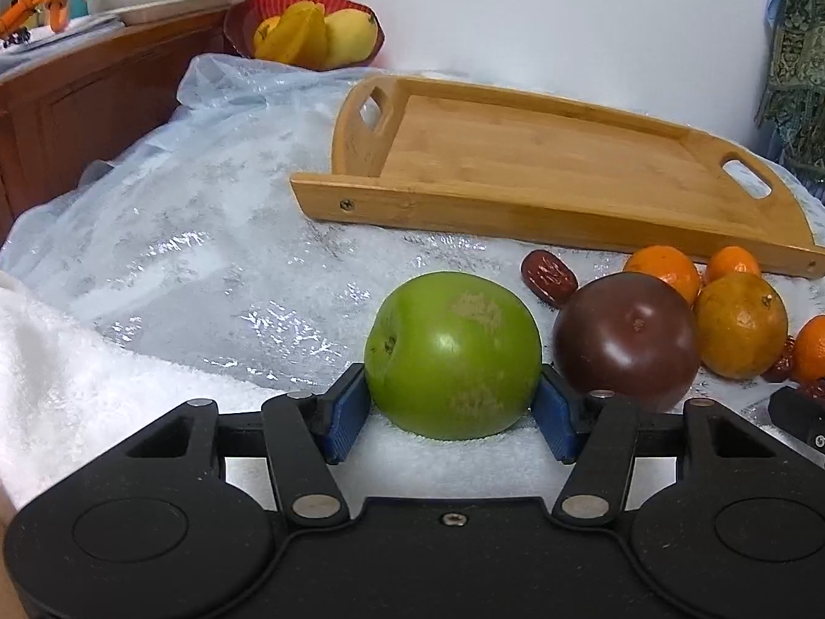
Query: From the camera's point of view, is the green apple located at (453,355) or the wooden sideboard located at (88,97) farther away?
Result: Of the two, the wooden sideboard located at (88,97) and the green apple located at (453,355), the farther is the wooden sideboard.
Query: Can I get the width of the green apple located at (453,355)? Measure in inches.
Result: To grasp the green apple located at (453,355), the gripper must open about 2.2 in.
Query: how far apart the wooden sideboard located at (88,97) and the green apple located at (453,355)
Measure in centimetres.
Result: From the wooden sideboard located at (88,97) to the green apple located at (453,355) it is 39.7 cm.
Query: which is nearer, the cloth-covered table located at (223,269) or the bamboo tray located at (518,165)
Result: Out of the cloth-covered table located at (223,269) and the bamboo tray located at (518,165), closest to the camera is the cloth-covered table.
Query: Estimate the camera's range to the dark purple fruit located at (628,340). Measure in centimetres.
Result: The distance from the camera to the dark purple fruit located at (628,340) is 16.0 cm.
